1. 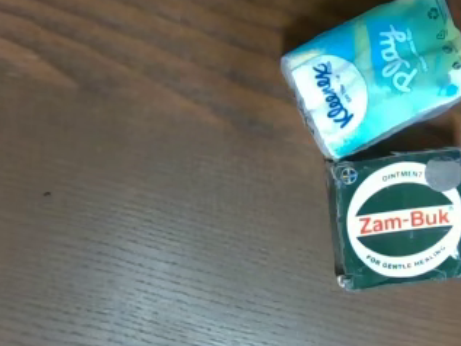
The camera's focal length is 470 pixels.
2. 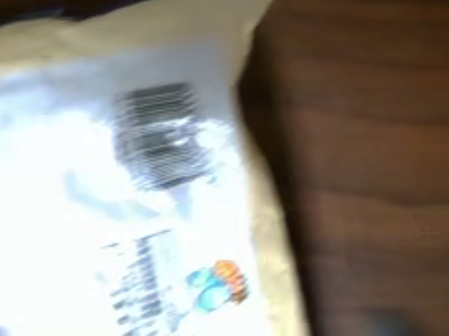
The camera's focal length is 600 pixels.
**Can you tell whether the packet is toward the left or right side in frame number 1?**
Right.

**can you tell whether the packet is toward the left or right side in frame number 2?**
Left.

